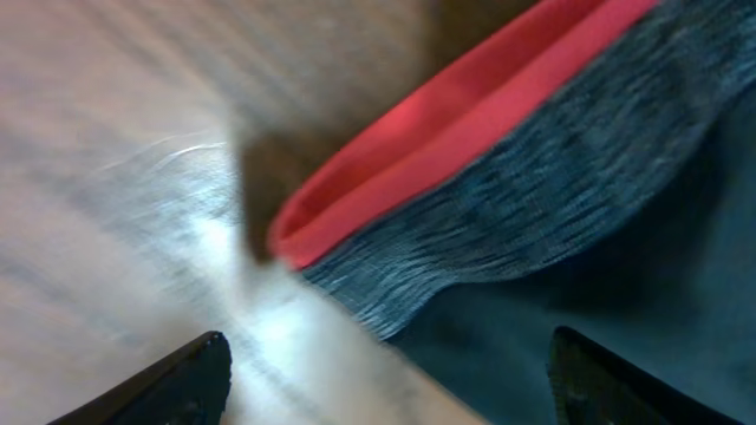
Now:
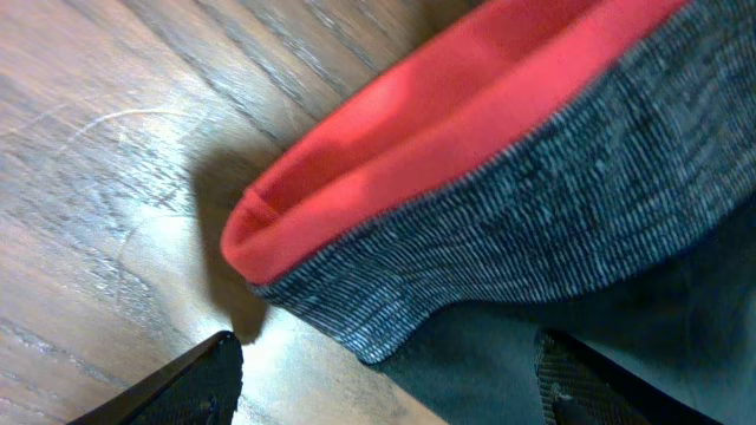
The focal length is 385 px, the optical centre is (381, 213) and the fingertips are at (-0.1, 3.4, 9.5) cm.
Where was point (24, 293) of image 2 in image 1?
[109, 292]
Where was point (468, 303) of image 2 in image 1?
[459, 285]
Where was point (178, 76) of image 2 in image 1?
[235, 119]
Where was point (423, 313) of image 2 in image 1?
[424, 293]
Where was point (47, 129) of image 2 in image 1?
[136, 163]
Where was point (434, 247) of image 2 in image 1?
[427, 237]
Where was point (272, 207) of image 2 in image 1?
[309, 211]
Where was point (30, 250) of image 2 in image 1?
[116, 258]
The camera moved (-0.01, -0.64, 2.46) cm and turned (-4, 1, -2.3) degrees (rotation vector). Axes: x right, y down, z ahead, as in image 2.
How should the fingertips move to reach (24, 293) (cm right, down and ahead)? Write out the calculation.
Same point in image 1: (109, 292)
Lens distortion: small
Without the rotation = (109, 292) rotated by (4, -1, 2.3) degrees = (99, 254)
Parallax in x = 99 − 24 = 75 px
Pixels from centre = 99 − 381 = -282 px
Depth = (focal length × move right − pixels from centre × move ahead) / parallax = (385 × (-0.01) − (-282) × 2.46) / 75 = (-3.85 − (-693.72)) / 75 = 689.87 / 75 = 9.2 cm
Right of the camera ≈ -8.7 cm
Down from the camera ≈ 1.9 cm
From the fingertips = (right, down, depth) − fingertips = (-8.7, 1.9, 9.2) − (-0.1, 3.4, 9.5) = (-8.6, -1.5, -0.3) cm
Would the fingertips close on that exact spot? no
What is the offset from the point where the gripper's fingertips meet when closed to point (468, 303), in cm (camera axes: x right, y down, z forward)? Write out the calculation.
Same point in image 1: (459, 285)
Lens distortion: small
Without the rotation = (459, 285) rotated by (4, -1, 2.3) degrees = (449, 260)
Parallax in y = 260 − 303 = -43 px
Pixels from centre = 260 − 213 = 47 px
Depth = (focal length × move down − pixels from centre × move ahead) / parallax = (385 × (-0.64) − 47 × 2.46) / (-43) = (-246.4 − 115.62) / (-43) = -362.02 / (-43) = 8.4 cm
Right of the camera = (x − centre x) × depth / focal length = (468 − 381) × 8.4 / 385 = 1.9 cm
Down from the camera = (y − centre y) × depth / focal length = (303 − 213) × 8.4 / 385 = 2.0 cm
From the fingertips = (right, down, depth) − fingertips = (1.9, 2.0, 8.4) − (-0.1, 3.4, 9.5) = (2.0, -1.4, -1.1) cm
Would the fingertips close on that exact spot? maybe
